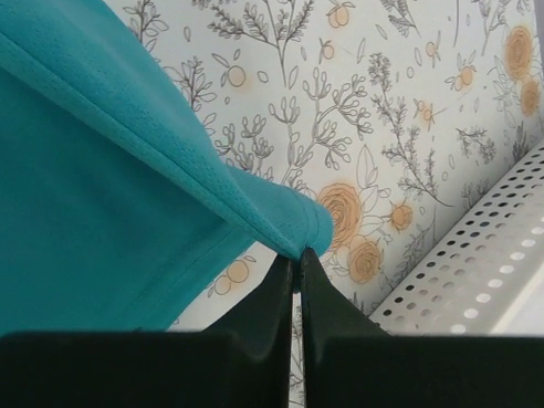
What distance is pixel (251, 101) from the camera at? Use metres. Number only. 0.204
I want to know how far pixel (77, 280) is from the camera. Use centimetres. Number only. 16.8
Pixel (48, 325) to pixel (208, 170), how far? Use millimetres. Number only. 93
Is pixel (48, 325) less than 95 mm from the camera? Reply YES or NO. NO
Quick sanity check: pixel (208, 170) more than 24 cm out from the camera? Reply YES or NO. NO
